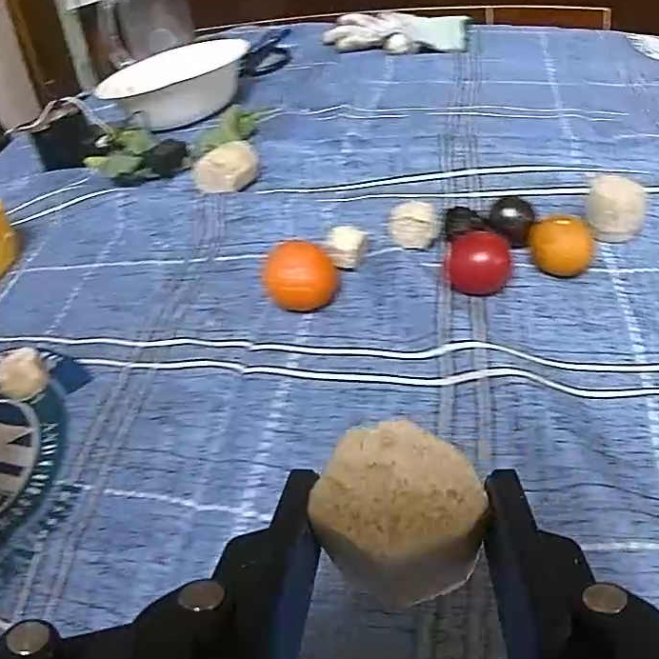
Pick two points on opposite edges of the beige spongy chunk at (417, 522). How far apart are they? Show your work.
Real size ≈ 3.4 cm
Opposite edges: (323, 469), (479, 558)
Size in the image = √((479 - 323)² + (558 - 469)²) = 180 px
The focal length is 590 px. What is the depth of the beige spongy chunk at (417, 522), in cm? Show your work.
Distance from the camera = focal length × real size / size in the image = 590 × 3.4 / 180 = 11.1 cm
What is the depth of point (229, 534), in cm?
19.5
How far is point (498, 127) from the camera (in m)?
0.414
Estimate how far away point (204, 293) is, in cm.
30.1
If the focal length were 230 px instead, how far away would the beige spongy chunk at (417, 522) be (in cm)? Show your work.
Distance from the camera = focal length × real size / size in the image = 230 × 3.4 / 180 = 4.3 cm
